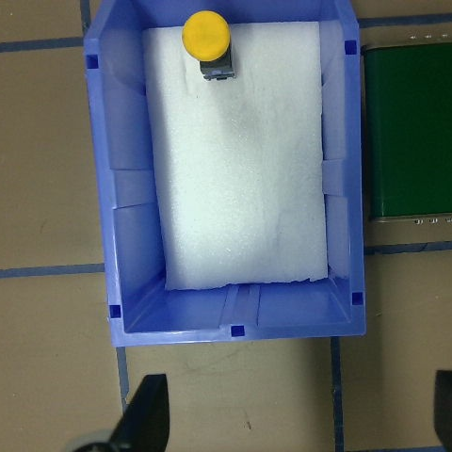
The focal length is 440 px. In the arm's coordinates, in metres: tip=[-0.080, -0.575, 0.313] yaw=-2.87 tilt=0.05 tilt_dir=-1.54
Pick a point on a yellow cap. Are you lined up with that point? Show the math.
Yellow cap: at (206, 33)
Where the gripper would land: (276, 266)
Error right in the picture ~ -0.054 m
Error up in the picture ~ 0.198 m
Picture right, in the arm's axes = (cos(yaw), sin(yaw)) = (cos(-2.87), sin(-2.87)) = (-0.963, -0.268)
Picture up, in the arm's axes = (-sin(yaw), cos(yaw)) = (0.268, -0.963)
Move = error right * picture right + error up * picture up = -0.054 * (-0.963, -0.268) + 0.198 * (0.268, -0.963) = (0.105, -0.176) m
New position = tip + move = (-0.080, -0.575) + (0.105, -0.176) = (0.025, -0.751) m
Length of the move = sqrt(0.105**2 + (-0.176)**2) = 0.205 m
Lined up (within 0.02 m)? 0.205 >= 0.02, so no
